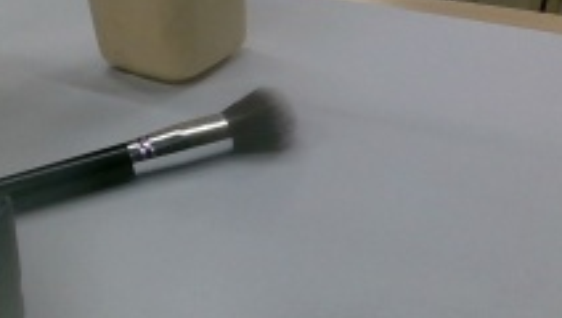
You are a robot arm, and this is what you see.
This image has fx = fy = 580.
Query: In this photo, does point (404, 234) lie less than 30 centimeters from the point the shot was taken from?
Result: Yep
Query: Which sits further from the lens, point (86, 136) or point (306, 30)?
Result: Point (306, 30)
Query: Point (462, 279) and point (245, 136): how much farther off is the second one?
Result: About 7.0 centimeters
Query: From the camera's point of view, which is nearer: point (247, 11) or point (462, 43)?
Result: Point (462, 43)
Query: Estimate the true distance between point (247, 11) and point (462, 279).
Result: About 31.4 centimeters
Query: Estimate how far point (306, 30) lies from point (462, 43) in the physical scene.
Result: About 11.0 centimeters
